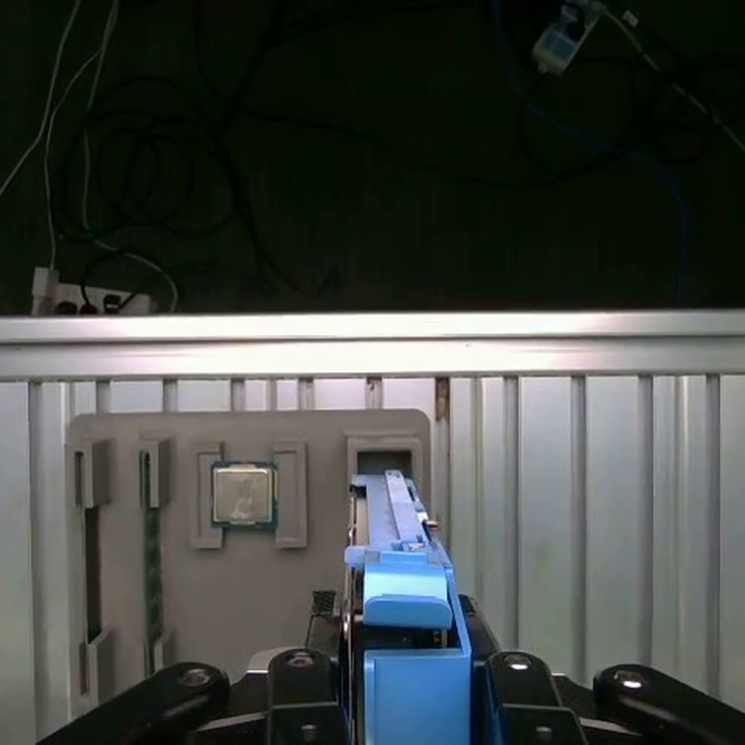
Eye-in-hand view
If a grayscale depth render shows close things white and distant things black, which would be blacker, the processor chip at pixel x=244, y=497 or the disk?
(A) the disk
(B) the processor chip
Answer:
(B) the processor chip
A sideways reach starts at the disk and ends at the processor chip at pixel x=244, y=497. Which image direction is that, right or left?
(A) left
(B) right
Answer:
(A) left
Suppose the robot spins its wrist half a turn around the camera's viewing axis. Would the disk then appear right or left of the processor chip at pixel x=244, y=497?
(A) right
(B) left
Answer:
(B) left
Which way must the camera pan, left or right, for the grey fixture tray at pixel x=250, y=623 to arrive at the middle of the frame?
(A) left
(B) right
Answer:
(A) left
